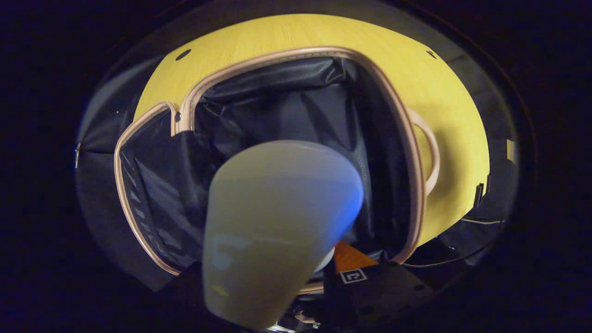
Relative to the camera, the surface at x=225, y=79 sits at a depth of 122 mm.
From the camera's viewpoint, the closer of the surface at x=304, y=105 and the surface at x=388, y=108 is the surface at x=388, y=108.
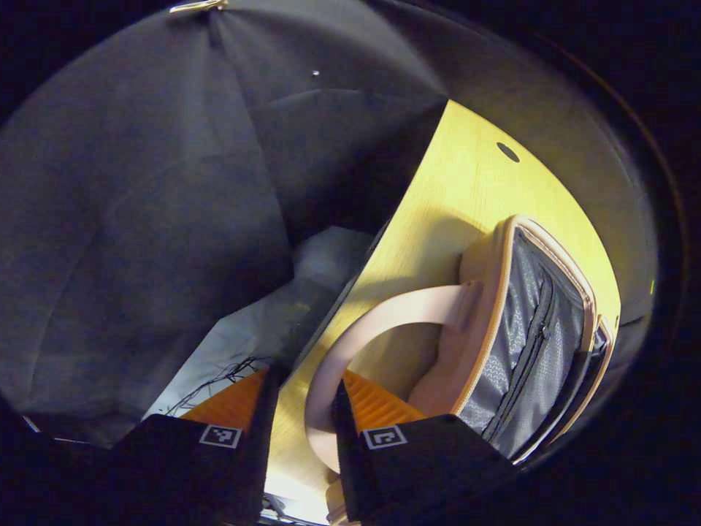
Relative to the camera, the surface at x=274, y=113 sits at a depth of 277 mm.
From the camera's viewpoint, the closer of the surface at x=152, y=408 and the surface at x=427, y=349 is the surface at x=427, y=349.
